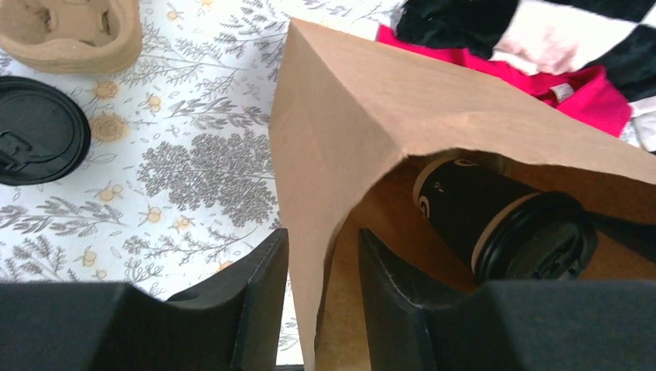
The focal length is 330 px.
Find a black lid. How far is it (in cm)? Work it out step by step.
Location: (44, 123)
Endpoints: (45, 85), (45, 182)
Apparent size = 182 − 85 = 97 px
Real size ≈ 8.6 cm
Depth = focal length × real size / apparent size = 330 × 8.6 / 97 = 29.3 cm
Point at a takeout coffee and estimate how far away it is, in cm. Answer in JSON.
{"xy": [517, 231], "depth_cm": 20.8}
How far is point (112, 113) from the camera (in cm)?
33.2
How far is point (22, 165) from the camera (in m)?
0.290
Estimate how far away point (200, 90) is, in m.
0.361
